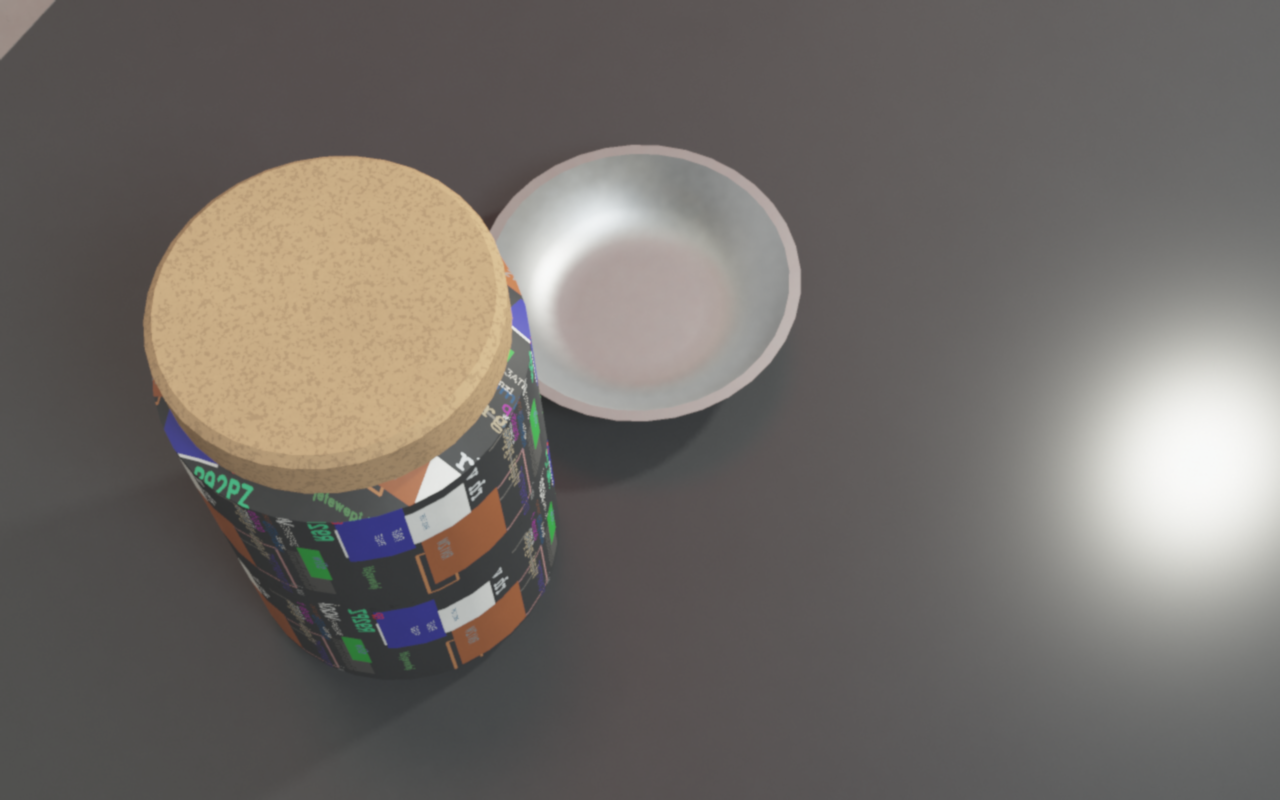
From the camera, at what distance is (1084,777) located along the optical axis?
42.3cm

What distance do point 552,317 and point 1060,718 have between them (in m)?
0.171

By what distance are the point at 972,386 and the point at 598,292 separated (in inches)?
4.15

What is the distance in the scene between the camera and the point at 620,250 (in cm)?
49.2

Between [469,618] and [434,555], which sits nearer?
[434,555]

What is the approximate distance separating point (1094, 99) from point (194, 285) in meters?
0.287

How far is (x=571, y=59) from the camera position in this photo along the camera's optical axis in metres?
0.529

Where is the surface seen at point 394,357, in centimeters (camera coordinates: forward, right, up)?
(34.2, -4.8, 0.8)

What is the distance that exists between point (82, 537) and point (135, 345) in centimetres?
5.8

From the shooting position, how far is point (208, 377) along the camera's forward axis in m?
0.341

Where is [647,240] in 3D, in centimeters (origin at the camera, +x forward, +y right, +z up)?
(49.3, 0.2, 4.5)

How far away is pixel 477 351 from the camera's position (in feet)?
1.122

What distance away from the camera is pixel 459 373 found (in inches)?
13.38

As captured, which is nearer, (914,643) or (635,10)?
(914,643)

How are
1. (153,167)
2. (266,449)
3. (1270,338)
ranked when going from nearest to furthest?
(266,449), (1270,338), (153,167)

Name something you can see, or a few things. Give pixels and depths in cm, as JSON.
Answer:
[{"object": "bowl", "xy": [648, 280], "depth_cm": 48.7}]

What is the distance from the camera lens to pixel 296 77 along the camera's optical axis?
52.8cm

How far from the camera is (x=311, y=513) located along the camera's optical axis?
13.66 inches
